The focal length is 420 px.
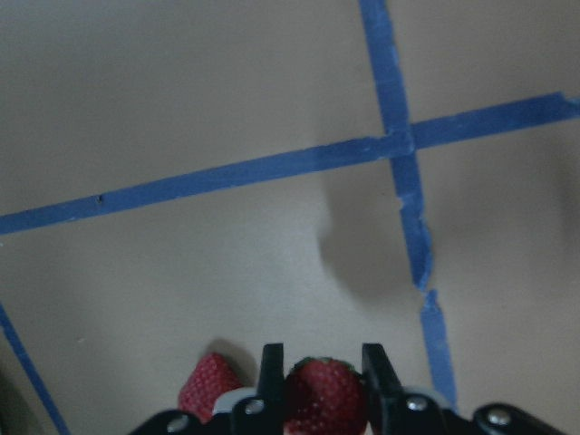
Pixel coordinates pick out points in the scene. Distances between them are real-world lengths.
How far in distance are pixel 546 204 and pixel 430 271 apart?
0.158 feet

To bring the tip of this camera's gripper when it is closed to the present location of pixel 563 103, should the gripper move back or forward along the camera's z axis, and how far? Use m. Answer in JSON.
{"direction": "back", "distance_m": 0.022}

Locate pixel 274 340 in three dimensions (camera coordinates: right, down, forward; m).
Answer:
(-0.008, 0.058, 0.201)

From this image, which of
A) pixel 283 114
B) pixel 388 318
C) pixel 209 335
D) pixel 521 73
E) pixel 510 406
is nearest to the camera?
pixel 510 406

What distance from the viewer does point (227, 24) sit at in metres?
0.154

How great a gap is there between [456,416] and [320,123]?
106 mm

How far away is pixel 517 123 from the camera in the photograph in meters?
0.144

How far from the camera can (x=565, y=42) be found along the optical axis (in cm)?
13.2

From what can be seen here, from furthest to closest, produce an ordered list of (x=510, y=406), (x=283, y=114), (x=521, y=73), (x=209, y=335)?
(x=209, y=335), (x=283, y=114), (x=521, y=73), (x=510, y=406)

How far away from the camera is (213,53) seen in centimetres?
15.9

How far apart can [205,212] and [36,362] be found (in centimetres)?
15.8

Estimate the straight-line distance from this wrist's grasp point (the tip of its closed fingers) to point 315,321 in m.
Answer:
0.033

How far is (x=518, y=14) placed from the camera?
133mm

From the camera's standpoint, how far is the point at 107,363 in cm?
23.5

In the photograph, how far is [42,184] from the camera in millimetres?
201

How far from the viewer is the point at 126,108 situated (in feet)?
0.577

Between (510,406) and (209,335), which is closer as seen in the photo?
(510,406)

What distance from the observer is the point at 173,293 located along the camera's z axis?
20.5 cm

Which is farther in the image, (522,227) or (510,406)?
(522,227)

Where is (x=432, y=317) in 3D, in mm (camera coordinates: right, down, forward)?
(59, 41, 176)

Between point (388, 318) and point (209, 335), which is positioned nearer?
point (388, 318)

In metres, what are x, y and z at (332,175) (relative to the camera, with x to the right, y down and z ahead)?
(0.016, -0.017, 0.165)

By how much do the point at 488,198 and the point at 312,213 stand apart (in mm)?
66

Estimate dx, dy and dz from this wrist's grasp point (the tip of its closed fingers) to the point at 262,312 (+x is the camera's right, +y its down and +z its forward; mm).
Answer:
(-26, -14, 36)

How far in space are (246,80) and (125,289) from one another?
0.122 meters

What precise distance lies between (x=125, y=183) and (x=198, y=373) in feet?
0.313

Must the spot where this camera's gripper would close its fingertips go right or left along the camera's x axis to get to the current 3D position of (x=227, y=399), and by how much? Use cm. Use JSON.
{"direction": "left", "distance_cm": 3.9}
